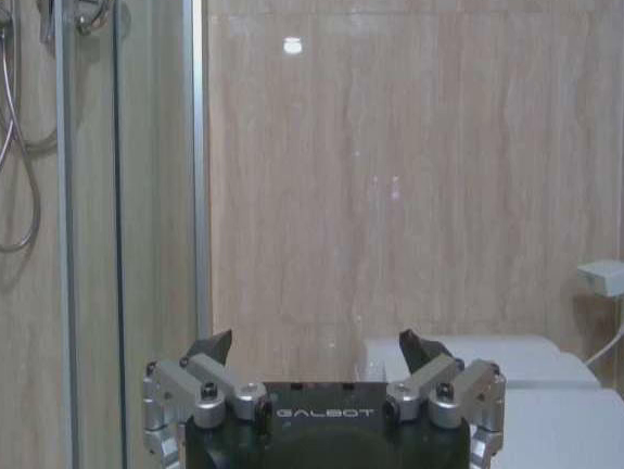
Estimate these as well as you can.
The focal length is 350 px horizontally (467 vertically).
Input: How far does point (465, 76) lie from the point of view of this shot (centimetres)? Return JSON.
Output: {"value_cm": 89.4}
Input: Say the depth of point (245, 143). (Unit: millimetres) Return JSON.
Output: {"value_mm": 892}
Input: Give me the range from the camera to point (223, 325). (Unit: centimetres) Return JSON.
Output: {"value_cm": 86.5}
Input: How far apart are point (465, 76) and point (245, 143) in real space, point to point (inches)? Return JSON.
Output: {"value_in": 22.4}
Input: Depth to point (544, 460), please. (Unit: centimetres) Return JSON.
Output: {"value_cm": 52.7}
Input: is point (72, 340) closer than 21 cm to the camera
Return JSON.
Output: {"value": false}
